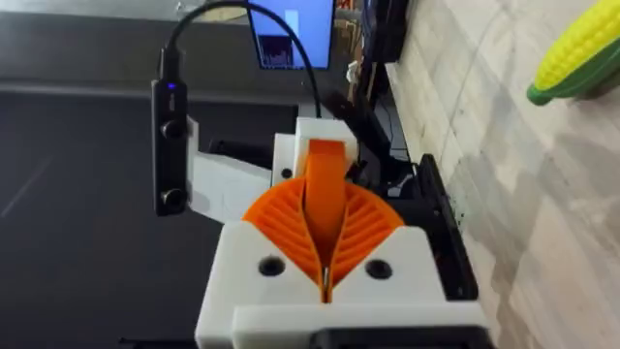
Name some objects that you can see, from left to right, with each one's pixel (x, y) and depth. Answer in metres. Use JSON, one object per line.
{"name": "computer monitor", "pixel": [311, 20], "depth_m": 1.680}
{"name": "yellow toy corn", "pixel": [588, 52], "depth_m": 0.182}

